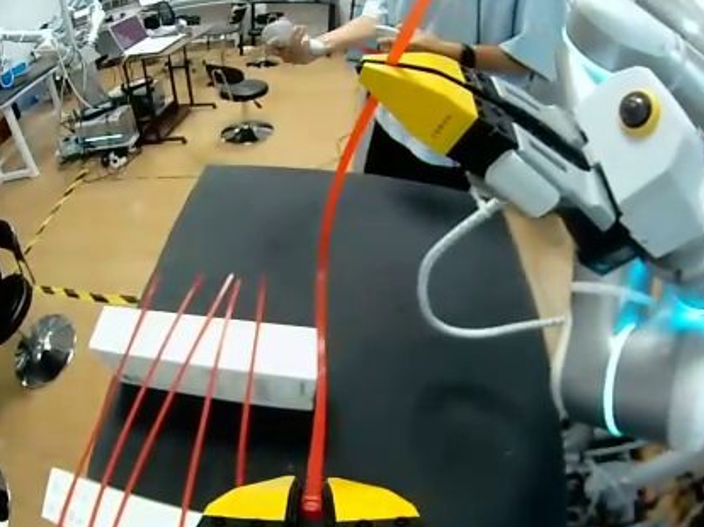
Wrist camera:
depth of the spot at pixel 378,407 (millimetres): 456
camera-nearest of the white block @ 211,354 and the spot at pixel 550,303: white block @ 211,354
depth reading for the spot at pixel 228,111 (millimetres): 2637
